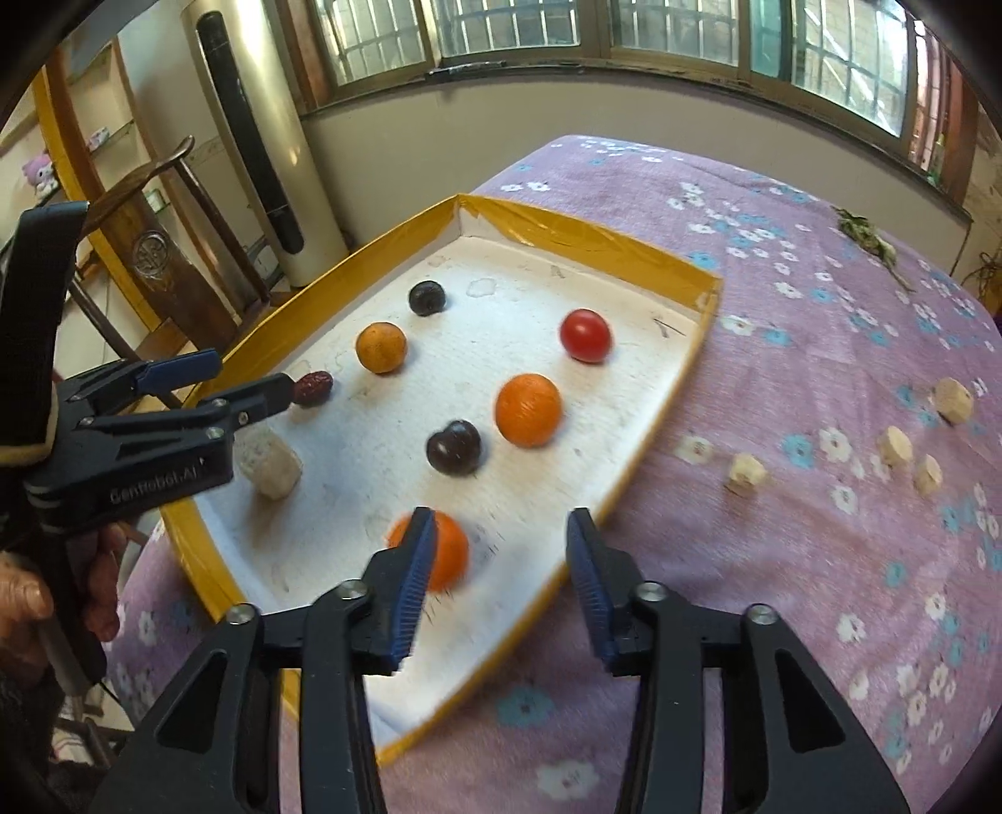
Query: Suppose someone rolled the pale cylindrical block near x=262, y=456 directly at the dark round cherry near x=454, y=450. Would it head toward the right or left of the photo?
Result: right
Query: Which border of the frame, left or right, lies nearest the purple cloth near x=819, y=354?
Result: right
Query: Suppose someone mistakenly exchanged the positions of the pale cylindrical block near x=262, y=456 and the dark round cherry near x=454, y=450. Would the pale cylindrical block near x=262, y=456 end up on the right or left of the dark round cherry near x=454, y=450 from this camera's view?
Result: right
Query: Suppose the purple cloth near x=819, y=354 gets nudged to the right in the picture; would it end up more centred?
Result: no
